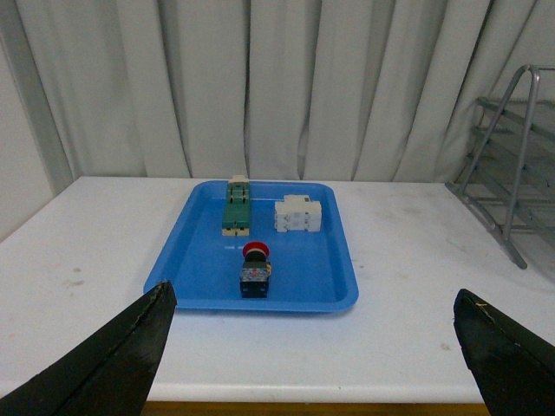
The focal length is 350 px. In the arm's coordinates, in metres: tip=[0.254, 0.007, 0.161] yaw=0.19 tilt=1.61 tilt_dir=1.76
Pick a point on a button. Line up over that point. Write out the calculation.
Button: at (255, 270)
Going straight down, the gripper lands: below the picture
Offset right in the picture ≈ -0.031 m
Offset up in the picture ≈ 0.285 m
Picture right, in the arm's axes = (cos(yaw), sin(yaw)) = (cos(0.19), sin(0.19)) = (0.982, 0.189)
Picture up, in the arm's axes = (-sin(yaw), cos(yaw)) = (-0.189, 0.982)
Move = offset right × picture right + offset up × picture up = -0.031 × (0.982, 0.189) + 0.285 × (-0.189, 0.982) = (-0.084, 0.274) m
New position = tip + move = (0.254, 0.007) + (-0.084, 0.274) = (0.170, 0.281) m
Distance to move = √((-0.084)² + 0.274²) = 0.287 m
Lined up before moving (within 0.02 m)? 0.287 ≥ 0.02, so no
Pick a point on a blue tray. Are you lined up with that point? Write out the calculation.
Blue tray: at (334, 260)
Going straight down, the gripper lands: below the picture
Offset right in the picture ≈ 0.081 m
Offset up in the picture ≈ 0.331 m
Picture right, in the arm's axes = (cos(yaw), sin(yaw)) = (cos(0.19), sin(0.19)) = (0.982, 0.189)
Picture up, in the arm's axes = (-sin(yaw), cos(yaw)) = (-0.189, 0.982)
Move = offset right × picture right + offset up × picture up = 0.081 × (0.982, 0.189) + 0.331 × (-0.189, 0.982) = (0.017, 0.340) m
New position = tip + move = (0.254, 0.007) + (0.017, 0.340) = (0.271, 0.347) m
Distance to move = √(0.017² + 0.340²) = 0.340 m
Lined up (within 0.02 m)? 0.340 ≥ 0.02, so no
